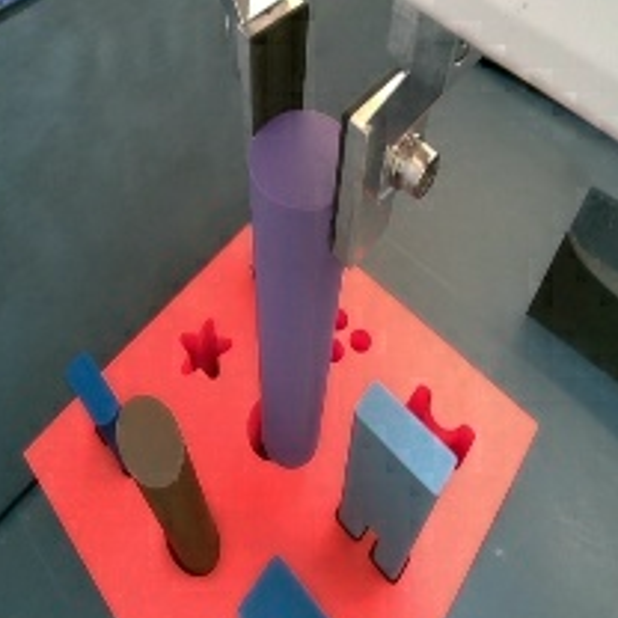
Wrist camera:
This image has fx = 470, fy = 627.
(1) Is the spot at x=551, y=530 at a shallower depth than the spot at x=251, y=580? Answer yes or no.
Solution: no
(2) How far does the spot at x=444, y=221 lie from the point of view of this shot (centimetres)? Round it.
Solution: 45
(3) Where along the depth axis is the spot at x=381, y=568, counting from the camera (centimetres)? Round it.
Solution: 26
